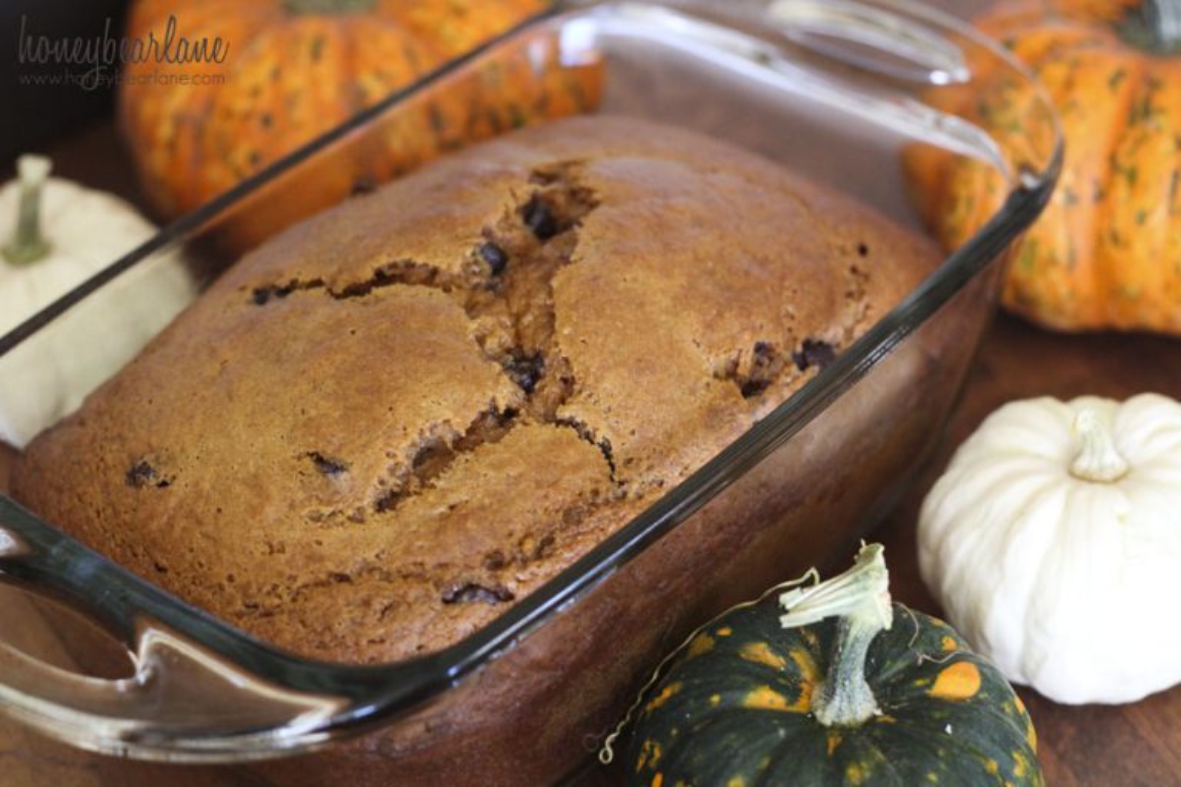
1. What depth would a depth sensor at the camera report for the pumpkin bread loaf seen at <468, 380>, in cm?
approximately 45.6cm
